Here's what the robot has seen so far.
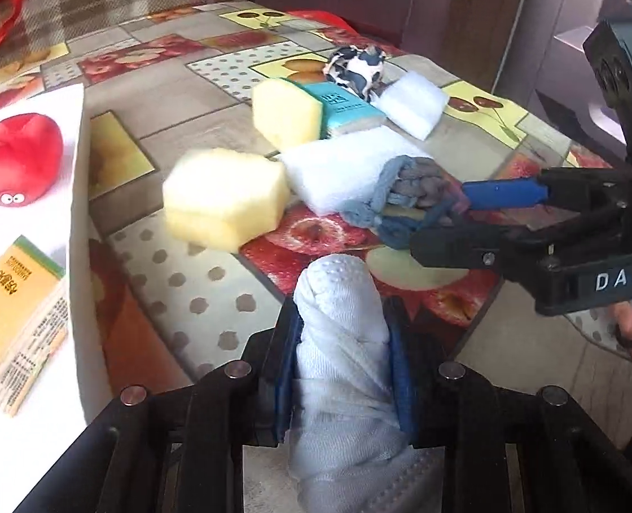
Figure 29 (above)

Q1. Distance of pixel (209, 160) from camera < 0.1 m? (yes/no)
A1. No

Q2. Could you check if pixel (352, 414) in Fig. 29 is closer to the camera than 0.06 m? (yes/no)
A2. No

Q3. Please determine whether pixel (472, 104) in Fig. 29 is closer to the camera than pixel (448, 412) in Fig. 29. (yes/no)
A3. No

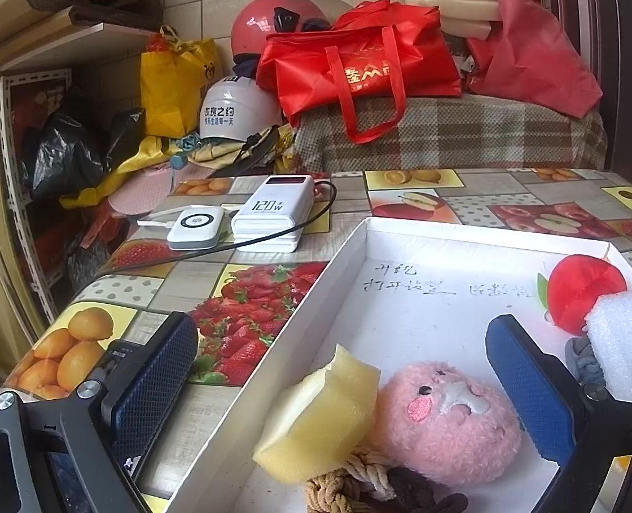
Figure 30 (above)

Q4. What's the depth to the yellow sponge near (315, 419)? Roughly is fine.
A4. ~0.12 m

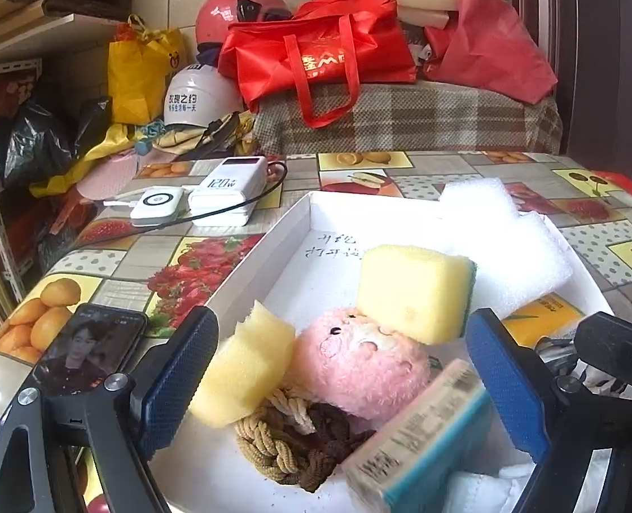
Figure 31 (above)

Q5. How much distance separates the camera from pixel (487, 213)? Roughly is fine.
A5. ~0.21 m

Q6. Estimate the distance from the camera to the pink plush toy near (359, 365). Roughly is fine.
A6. ~0.15 m

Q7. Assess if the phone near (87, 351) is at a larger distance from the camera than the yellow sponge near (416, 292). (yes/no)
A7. Yes

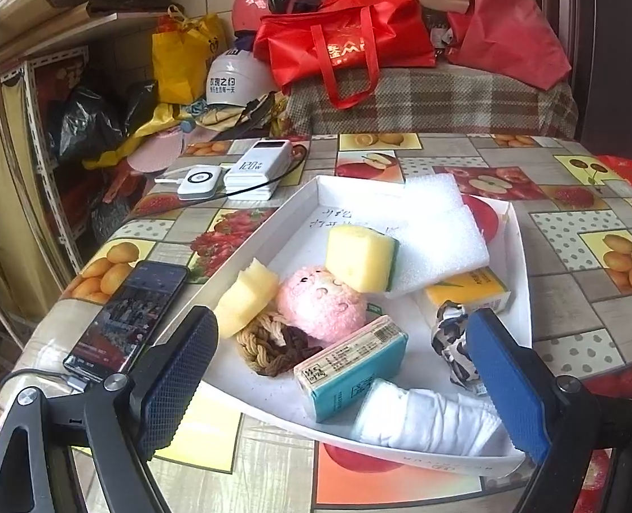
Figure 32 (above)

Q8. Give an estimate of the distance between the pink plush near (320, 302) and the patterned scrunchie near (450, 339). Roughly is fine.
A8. ~0.10 m

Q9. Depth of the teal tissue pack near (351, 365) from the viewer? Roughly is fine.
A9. ~0.20 m

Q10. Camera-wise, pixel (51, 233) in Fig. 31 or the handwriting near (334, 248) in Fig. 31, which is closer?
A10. The handwriting near (334, 248) in Fig. 31

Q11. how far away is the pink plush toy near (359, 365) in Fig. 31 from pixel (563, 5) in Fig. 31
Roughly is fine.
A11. ~0.98 m

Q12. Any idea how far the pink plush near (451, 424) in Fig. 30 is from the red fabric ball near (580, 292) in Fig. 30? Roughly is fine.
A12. ~0.15 m

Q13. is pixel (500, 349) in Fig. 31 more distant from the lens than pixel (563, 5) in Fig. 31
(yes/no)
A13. No

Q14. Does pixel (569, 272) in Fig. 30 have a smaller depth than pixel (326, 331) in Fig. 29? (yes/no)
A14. No

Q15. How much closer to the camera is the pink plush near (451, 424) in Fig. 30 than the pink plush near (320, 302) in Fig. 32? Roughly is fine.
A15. 0.13 m

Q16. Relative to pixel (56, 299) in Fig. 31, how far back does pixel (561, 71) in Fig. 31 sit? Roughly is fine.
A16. ~0.38 m

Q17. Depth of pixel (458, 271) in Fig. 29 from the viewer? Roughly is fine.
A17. ~0.18 m

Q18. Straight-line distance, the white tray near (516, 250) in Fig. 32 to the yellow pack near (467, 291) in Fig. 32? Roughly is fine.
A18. ~0.09 m

